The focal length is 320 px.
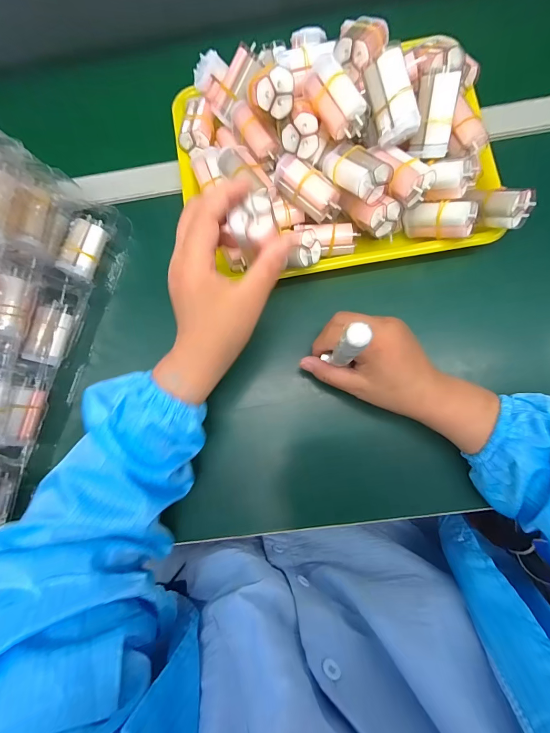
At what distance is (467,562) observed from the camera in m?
0.274

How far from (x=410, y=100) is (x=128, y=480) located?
39.2 centimetres

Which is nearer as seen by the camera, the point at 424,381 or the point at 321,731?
the point at 321,731

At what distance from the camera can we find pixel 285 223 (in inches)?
13.66

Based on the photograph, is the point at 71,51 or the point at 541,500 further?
the point at 71,51

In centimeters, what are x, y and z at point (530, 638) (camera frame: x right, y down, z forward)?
(15.9, 17.0, 20.3)

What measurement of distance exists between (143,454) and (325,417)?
185 mm

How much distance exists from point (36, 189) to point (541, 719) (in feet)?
1.799

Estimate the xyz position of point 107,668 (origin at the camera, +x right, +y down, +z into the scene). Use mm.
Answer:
(-105, 189, 204)

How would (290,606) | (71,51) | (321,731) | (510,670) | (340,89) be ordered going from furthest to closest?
1. (71,51)
2. (340,89)
3. (290,606)
4. (510,670)
5. (321,731)

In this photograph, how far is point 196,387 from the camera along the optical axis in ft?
0.876

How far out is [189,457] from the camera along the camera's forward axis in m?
0.297

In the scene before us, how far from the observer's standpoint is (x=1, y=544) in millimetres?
258

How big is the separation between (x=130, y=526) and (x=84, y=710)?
0.327ft

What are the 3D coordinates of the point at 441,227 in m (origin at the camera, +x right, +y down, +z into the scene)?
(0.164, -0.137, 0.321)

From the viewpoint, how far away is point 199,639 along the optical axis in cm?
25.7

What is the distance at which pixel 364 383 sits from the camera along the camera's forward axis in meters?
0.292

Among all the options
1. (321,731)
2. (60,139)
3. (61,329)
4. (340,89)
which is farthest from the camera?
(60,139)

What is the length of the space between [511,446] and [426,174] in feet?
0.805

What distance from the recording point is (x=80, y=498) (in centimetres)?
25.5

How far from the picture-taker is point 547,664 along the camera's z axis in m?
0.187

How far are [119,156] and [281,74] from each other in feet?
5.662

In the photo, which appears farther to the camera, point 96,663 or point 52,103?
point 52,103
